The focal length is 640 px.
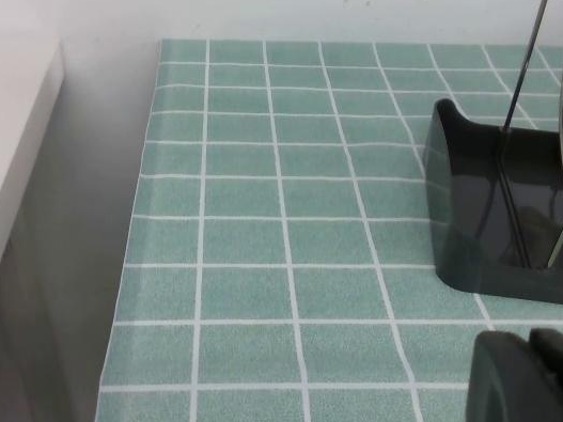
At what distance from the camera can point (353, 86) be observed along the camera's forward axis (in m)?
0.538

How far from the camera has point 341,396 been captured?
29.9cm

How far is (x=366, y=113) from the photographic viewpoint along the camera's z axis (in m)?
0.504

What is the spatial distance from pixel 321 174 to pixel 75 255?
409 mm

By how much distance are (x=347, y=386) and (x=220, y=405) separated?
60 mm

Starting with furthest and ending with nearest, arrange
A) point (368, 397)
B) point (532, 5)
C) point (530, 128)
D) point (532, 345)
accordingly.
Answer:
1. point (532, 5)
2. point (530, 128)
3. point (368, 397)
4. point (532, 345)

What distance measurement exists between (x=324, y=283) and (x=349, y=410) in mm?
80

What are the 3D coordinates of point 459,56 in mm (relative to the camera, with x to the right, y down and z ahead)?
(162, -141, 594)

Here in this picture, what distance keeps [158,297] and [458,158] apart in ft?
0.805

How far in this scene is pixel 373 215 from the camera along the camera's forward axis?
0.406m

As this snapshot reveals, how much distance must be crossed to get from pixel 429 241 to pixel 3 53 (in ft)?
1.293

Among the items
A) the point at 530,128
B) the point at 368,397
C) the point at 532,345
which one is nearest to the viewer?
the point at 532,345

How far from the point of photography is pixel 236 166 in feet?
1.434

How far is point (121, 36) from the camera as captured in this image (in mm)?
581

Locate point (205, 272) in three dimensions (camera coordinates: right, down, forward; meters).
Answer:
(-0.042, 0.034, 0.355)

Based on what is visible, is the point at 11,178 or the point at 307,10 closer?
the point at 11,178

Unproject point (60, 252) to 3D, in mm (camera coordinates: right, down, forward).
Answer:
(-252, 48, 733)

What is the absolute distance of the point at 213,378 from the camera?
30.1 centimetres

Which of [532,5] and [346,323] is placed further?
[532,5]

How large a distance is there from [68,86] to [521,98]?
1.326 ft

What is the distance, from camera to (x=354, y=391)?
0.301 metres

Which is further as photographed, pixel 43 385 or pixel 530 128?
pixel 43 385

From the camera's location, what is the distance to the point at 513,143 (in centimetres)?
46.3
